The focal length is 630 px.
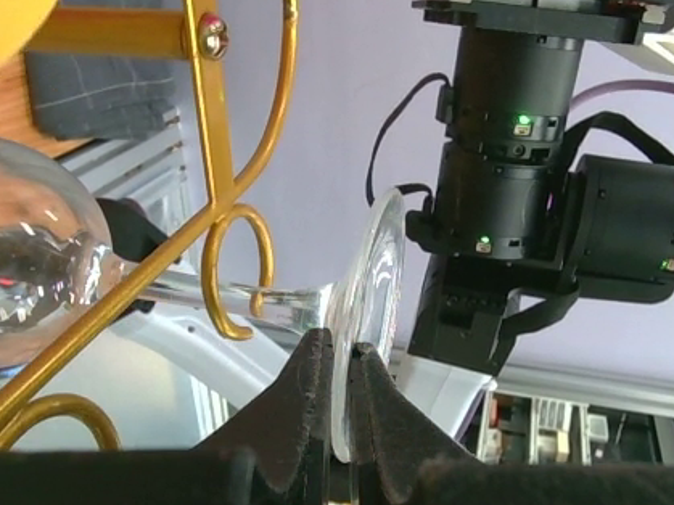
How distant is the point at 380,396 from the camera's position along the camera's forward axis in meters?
0.104

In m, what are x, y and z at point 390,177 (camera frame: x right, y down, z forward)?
(0.059, -0.082, 0.699)

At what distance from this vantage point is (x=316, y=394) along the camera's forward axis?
10.4 centimetres

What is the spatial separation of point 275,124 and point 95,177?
495mm

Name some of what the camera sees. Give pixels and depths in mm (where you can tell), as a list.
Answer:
- rack (214, 127): 138 mm
- thin foot disc (370, 269)

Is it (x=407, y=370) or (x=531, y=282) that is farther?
(x=407, y=370)

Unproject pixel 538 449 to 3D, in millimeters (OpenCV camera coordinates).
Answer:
(1697, 1663, 5207)

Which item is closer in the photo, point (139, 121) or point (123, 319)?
point (123, 319)

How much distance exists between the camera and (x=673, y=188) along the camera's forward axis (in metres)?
0.289

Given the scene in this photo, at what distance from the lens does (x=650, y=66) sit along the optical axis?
299mm

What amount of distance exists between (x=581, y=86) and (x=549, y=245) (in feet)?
1.167

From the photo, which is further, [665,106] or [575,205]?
[665,106]

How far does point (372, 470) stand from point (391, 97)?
617 mm

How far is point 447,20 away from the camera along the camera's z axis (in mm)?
274

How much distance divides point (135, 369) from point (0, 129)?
31.8 centimetres

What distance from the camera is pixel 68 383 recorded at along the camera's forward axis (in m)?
0.602

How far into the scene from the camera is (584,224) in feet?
0.961

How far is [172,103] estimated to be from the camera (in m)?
0.736
